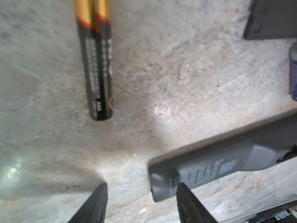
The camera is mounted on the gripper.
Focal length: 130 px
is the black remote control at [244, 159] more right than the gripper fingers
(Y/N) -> Y
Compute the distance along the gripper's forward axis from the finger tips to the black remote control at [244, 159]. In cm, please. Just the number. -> 1.8
